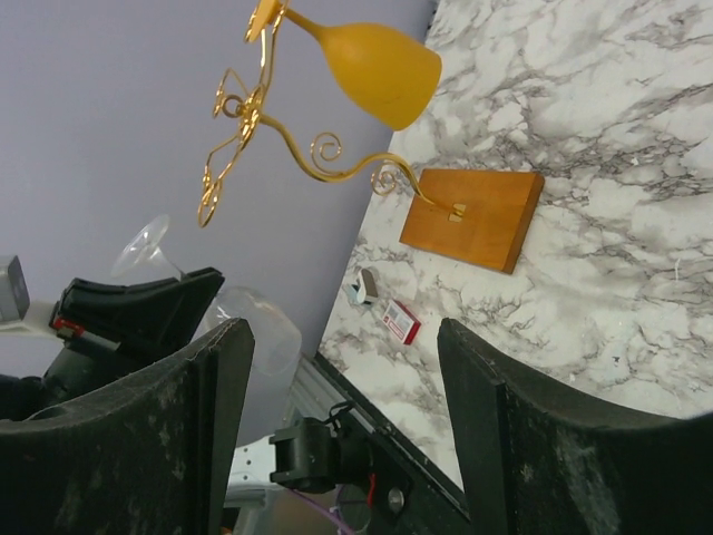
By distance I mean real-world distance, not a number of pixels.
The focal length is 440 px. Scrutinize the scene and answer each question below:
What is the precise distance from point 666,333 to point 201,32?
727 millimetres

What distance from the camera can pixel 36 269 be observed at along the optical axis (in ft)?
2.080

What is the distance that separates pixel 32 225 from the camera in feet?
2.034

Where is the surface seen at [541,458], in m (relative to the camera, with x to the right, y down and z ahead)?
(0.026, 0.027, 0.063)

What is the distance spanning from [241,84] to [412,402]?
53.1 centimetres

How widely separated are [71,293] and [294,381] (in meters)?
0.607

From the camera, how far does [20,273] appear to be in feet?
1.061

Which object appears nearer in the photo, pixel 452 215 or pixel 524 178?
pixel 524 178

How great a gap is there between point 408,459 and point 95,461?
0.573 metres

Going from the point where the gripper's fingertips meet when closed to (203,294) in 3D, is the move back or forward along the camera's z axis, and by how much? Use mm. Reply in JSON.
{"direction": "forward", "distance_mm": 236}

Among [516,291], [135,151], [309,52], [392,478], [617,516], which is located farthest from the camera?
[309,52]

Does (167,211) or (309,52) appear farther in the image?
(309,52)

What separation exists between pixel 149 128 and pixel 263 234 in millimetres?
246

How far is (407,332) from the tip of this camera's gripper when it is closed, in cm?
48.5

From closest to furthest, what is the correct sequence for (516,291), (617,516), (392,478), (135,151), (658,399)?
1. (617,516)
2. (658,399)
3. (516,291)
4. (392,478)
5. (135,151)

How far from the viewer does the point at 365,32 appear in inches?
15.45

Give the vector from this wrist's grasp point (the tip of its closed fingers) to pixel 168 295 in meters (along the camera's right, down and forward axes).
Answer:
(-0.155, 0.002, 0.216)

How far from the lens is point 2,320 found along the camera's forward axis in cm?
31.1

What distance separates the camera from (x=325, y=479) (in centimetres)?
55.3

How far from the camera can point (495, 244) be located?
524 millimetres

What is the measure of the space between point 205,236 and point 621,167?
1.996ft

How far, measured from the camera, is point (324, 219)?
32.95 inches

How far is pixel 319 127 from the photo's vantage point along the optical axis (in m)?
0.793

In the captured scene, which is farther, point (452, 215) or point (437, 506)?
point (452, 215)

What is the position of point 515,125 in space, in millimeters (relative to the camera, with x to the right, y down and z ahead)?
(204, -191, 570)

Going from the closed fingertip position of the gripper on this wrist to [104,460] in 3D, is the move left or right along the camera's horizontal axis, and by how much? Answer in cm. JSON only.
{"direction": "left", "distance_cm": 3.2}

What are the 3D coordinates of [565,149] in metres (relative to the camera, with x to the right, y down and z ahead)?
(0.236, -0.139, 0.498)
